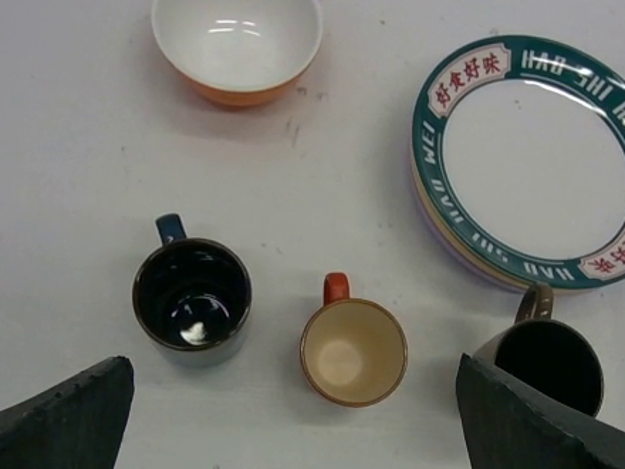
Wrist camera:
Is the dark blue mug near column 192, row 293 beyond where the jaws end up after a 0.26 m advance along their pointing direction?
no
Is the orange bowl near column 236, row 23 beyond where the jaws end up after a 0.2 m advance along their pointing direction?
yes
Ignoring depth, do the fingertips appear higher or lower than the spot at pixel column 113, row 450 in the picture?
higher
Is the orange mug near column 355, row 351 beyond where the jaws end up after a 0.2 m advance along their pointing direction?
no
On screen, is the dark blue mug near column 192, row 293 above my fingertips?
yes
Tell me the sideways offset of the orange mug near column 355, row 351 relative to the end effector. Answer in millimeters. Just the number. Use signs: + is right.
33
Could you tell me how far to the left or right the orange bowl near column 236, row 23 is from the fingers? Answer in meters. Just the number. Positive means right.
-0.051
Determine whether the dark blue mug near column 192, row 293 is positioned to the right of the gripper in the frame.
no
